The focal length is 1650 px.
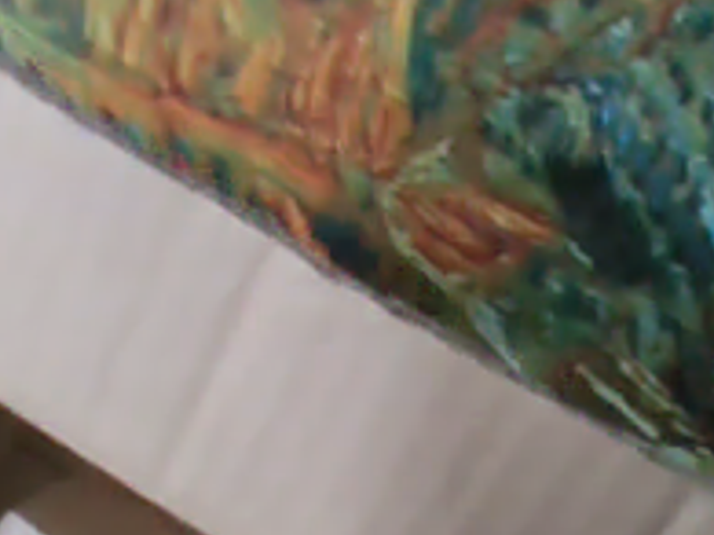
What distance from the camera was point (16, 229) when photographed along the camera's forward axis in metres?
0.23

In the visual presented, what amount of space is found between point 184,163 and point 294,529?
17.3cm

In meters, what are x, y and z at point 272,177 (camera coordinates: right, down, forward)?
(-0.020, -0.021, 0.391)

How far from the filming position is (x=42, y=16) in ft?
1.31

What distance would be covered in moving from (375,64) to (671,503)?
192 millimetres

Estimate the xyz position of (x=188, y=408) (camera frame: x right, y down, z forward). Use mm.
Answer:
(-24, 20, 235)

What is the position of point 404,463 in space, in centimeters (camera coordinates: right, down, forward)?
(0.7, 2.7, 22.6)

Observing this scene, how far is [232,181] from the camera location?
1.289 ft

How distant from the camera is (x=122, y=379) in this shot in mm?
237

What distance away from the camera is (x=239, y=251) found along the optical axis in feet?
0.74

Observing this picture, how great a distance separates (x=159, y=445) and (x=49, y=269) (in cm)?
3.0

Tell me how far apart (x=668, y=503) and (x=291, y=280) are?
5.8cm

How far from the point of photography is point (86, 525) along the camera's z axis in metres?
0.35

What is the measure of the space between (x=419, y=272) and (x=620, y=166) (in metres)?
0.05

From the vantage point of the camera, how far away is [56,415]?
24.4cm

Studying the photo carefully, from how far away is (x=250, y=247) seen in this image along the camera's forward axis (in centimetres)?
22.4

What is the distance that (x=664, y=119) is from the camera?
1.236 ft
